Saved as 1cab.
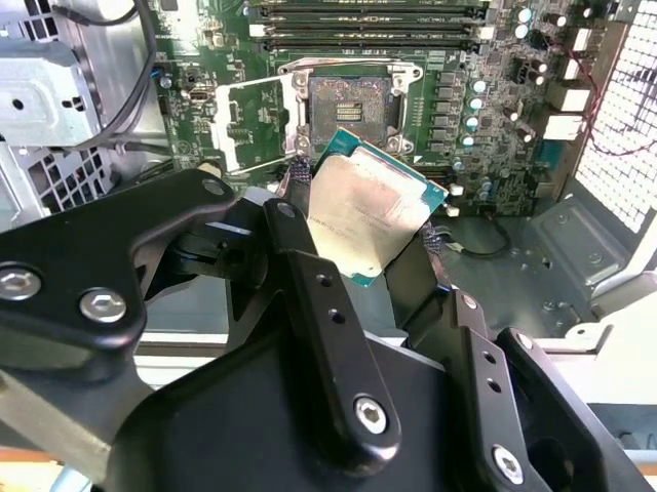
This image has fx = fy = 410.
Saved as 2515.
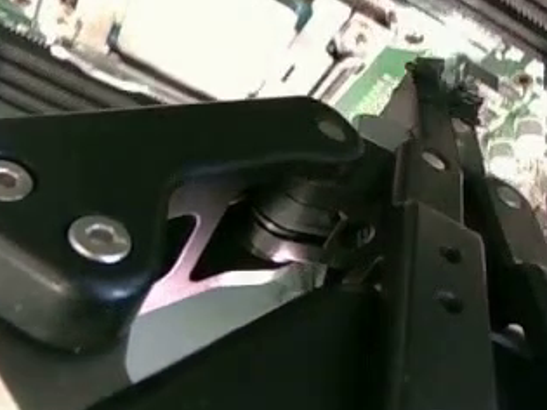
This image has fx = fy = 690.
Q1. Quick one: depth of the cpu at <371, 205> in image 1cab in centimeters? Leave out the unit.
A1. 14.2

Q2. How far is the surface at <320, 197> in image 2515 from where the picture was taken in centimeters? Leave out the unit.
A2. 11.0

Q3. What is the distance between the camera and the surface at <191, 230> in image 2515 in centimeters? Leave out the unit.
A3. 10.1

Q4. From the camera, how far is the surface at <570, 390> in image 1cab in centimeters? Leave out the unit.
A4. 10.0

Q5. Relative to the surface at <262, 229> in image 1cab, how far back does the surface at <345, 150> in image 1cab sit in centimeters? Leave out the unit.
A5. 2.8

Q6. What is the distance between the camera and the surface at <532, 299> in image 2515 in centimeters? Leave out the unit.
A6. 9.0

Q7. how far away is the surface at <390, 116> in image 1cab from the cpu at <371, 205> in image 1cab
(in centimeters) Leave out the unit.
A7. 18.5

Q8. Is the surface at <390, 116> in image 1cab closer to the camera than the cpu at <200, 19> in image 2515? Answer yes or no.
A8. No

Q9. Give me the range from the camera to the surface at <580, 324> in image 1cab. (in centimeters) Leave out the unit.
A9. 22.5

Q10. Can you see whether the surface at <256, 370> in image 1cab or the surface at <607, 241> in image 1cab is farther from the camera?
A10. surface at <607, 241> in image 1cab

